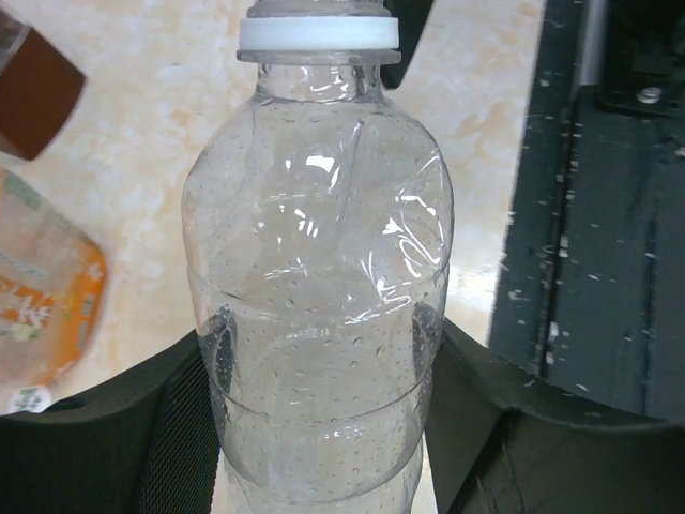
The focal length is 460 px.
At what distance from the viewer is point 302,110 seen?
3.56 inches

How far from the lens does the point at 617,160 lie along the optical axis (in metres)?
0.359

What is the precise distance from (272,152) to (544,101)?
1.234 ft

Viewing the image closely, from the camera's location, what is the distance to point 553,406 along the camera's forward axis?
75 millimetres

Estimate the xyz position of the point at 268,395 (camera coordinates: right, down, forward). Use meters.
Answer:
(-0.015, 0.028, 0.093)

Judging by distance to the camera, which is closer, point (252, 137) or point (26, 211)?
point (252, 137)

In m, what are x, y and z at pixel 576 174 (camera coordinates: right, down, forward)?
(0.178, -0.063, 0.358)

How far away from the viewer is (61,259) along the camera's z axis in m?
0.289

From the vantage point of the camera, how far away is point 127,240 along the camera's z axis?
350mm

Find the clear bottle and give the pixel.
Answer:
[319, 290]

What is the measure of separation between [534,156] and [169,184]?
295 mm

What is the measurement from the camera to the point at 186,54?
1.341ft

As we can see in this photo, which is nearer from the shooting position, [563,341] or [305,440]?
[305,440]

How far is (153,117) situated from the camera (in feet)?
1.271

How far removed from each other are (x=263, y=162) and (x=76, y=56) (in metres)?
0.430

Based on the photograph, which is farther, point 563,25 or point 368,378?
point 563,25

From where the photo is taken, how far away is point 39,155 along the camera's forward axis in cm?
37.7

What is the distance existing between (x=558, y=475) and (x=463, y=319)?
0.888ft
